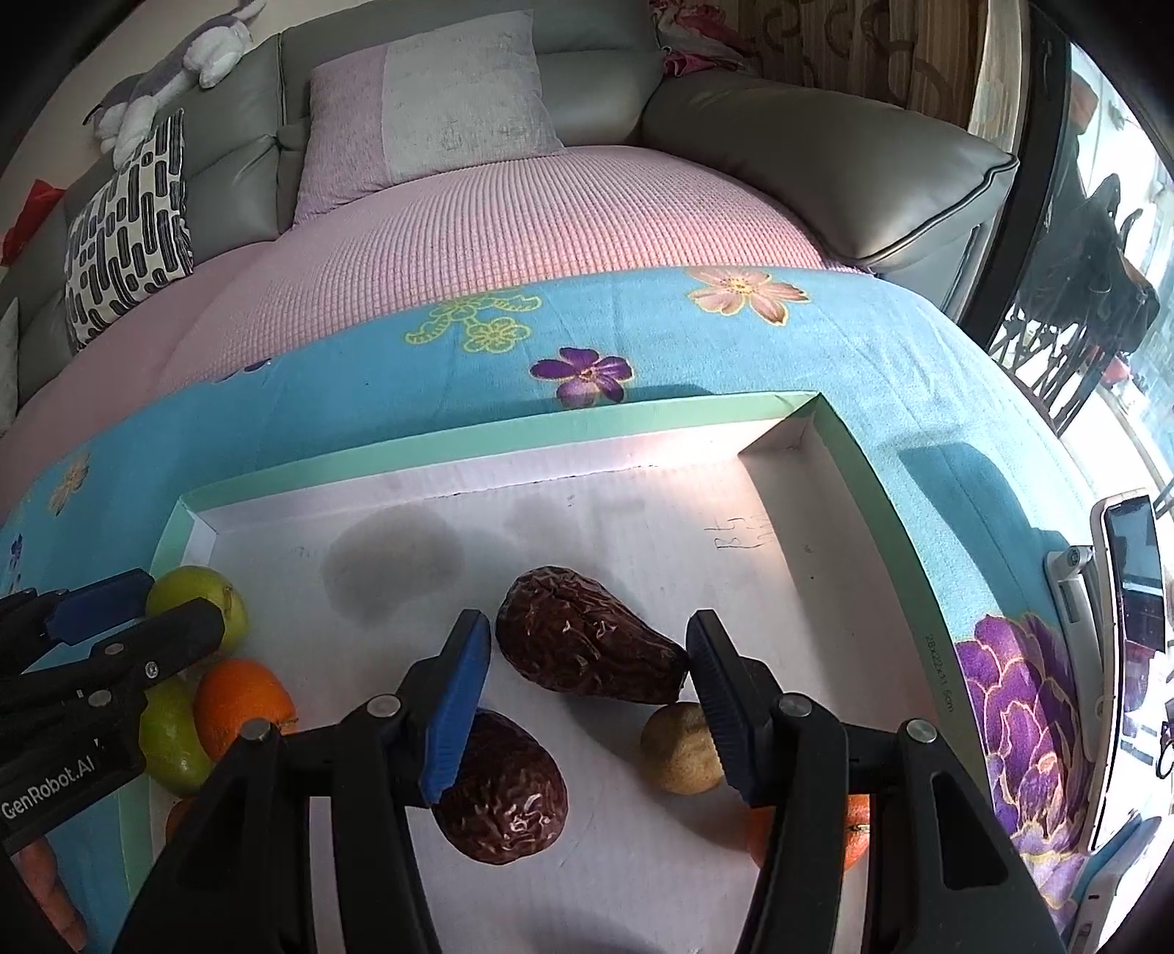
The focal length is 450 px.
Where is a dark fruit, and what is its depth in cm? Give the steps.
Position in the image: (564, 630)
Opposite edges: (504, 601), (679, 689)
Apparent span = sqrt((679 - 504)**2 + (689 - 601)**2) = 196 px
Real span ~ 5.0 cm
Depth = focal length * real span / apparent span = 450 * 5.0 / 196 = 11.5 cm
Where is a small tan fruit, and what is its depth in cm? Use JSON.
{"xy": [679, 756], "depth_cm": 9.6}
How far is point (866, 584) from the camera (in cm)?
13.5
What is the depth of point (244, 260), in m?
0.540
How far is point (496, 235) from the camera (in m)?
0.317
